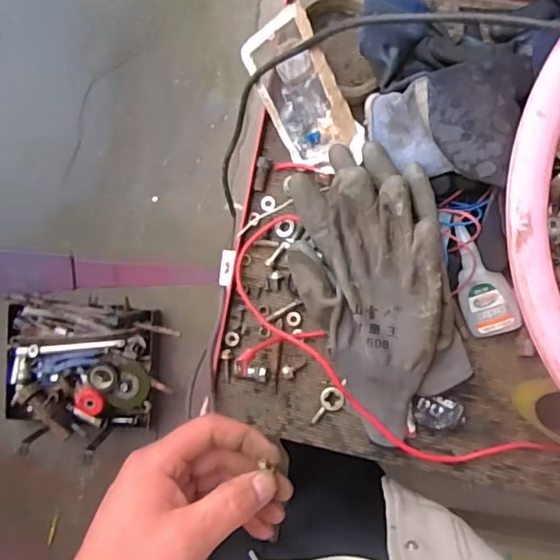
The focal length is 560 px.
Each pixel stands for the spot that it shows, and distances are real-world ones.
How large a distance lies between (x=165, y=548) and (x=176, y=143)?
1.100 meters

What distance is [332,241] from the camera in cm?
42.8

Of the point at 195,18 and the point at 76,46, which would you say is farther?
the point at 76,46

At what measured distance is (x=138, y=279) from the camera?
1.954 ft

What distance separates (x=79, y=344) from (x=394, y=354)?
950 millimetres

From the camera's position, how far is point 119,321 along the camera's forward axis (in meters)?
1.158

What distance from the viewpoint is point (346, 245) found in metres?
0.420

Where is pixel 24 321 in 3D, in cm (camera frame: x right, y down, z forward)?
(-55.1, 8.9, 121.0)

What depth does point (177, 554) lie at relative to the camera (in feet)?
0.923

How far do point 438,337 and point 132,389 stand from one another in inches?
35.04

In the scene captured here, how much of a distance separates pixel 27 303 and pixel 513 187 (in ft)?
3.615

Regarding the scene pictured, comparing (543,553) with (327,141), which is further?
(543,553)

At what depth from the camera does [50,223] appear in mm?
1262

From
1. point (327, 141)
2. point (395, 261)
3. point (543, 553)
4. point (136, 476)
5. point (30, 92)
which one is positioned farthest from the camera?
point (30, 92)

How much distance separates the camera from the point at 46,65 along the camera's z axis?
57.39 inches

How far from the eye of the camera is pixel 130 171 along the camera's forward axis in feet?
4.250

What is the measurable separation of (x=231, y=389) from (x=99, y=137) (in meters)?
1.012

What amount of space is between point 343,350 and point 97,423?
0.919 m

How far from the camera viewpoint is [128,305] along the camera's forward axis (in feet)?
4.039

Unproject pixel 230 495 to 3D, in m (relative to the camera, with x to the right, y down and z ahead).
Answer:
(-0.027, 0.117, 0.305)

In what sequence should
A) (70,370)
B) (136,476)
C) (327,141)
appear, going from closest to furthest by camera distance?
(136,476)
(327,141)
(70,370)

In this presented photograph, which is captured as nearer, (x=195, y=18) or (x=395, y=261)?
(x=395, y=261)

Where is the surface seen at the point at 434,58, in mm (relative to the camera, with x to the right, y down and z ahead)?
(116, -165, 418)
